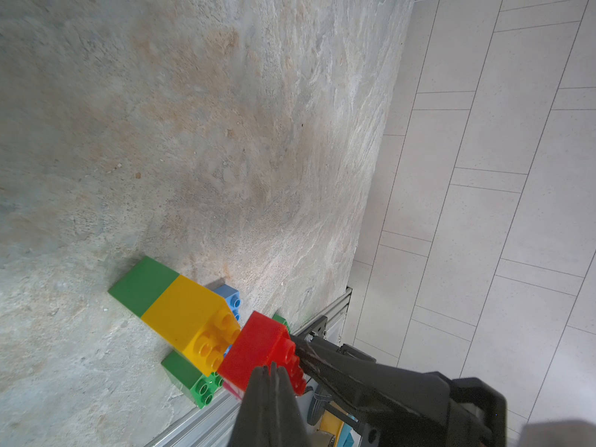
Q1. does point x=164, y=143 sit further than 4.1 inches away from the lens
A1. yes

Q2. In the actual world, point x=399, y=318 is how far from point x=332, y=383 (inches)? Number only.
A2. 25.2

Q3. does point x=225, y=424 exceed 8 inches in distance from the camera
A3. yes

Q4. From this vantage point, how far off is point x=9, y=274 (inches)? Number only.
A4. 3.9

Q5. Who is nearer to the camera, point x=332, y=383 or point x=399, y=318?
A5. point x=332, y=383

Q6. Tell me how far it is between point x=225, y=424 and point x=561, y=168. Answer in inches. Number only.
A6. 29.3

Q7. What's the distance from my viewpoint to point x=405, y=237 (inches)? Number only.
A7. 26.9

